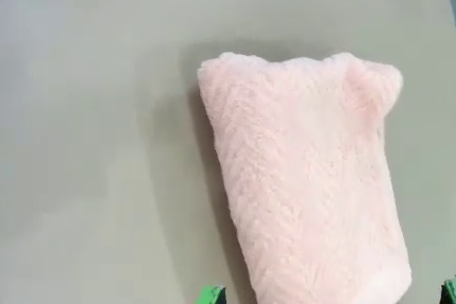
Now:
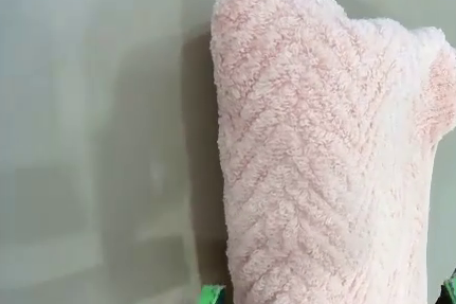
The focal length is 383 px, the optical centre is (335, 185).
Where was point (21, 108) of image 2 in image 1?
[108, 138]
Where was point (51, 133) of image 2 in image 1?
[124, 149]
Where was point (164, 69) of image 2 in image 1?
[178, 111]
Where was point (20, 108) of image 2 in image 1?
[108, 138]
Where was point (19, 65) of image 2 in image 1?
[104, 118]
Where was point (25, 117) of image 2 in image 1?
[111, 142]
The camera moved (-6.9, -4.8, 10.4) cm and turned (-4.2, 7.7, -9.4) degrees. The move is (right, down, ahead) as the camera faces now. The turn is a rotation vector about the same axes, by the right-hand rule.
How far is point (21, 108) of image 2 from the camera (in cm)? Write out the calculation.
Same point in image 1: (108, 138)
Lens distortion: too large to triangulate
Estimated depth ~ 8.6 cm
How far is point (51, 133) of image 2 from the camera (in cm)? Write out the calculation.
Same point in image 1: (124, 149)
Lens distortion: too large to triangulate
Estimated depth ~ 9.7 cm
